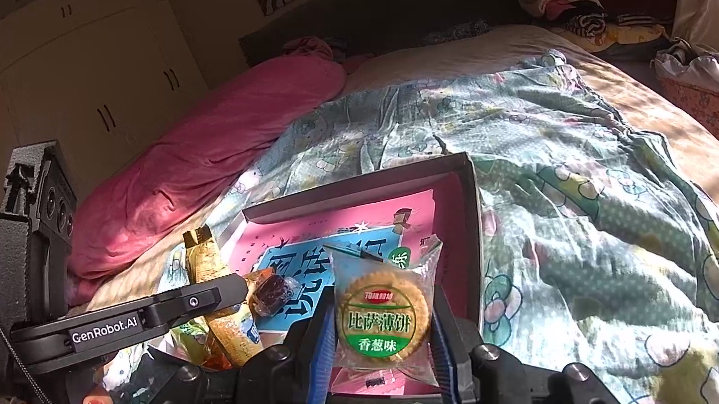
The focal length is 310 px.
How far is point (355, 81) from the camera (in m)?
1.17
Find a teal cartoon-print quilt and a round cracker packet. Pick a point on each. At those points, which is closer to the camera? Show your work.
Teal cartoon-print quilt: at (615, 268), depth ~ 14.8 cm
Round cracker packet: at (383, 301), depth ~ 10.3 cm
Comparison: 10.3 < 14.8
Closer to the camera: round cracker packet
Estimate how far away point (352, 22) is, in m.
1.82
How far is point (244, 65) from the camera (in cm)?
222.9
